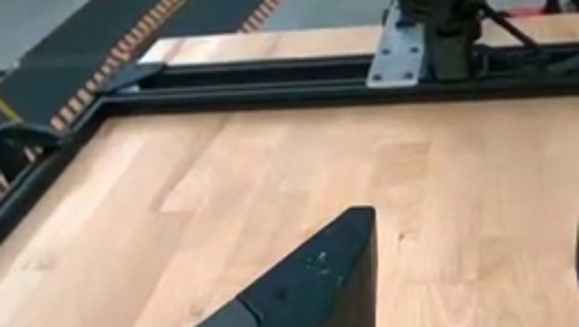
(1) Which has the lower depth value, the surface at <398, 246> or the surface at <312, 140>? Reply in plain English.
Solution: The surface at <398, 246> is nearer the lens.
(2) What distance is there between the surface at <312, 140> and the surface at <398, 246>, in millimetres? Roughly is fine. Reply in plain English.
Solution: It's about 175 mm.
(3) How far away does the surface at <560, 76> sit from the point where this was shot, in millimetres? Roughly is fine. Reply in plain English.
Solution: Roughly 634 mm from the viewpoint.
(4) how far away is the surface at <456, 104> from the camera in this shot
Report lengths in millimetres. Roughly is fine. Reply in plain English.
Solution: It's about 666 mm away.
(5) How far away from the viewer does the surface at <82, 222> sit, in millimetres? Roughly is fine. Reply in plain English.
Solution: Around 640 mm.
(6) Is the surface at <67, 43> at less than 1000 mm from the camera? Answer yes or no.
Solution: no
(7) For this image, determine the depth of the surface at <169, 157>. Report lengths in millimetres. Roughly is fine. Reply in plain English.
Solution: 695 mm, roughly.
